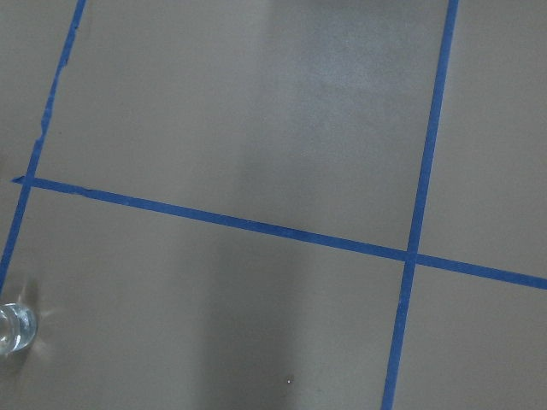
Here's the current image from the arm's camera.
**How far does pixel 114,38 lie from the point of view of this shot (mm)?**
432 millimetres or so.

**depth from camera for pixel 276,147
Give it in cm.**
The camera is 40.2 centimetres from pixel 276,147.

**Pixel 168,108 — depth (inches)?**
About 16.4 inches from the camera.

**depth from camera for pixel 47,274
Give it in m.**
Its depth is about 0.401 metres.

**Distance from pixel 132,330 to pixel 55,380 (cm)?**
Best guess: 9.1 centimetres.

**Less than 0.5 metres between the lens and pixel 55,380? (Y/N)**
Y

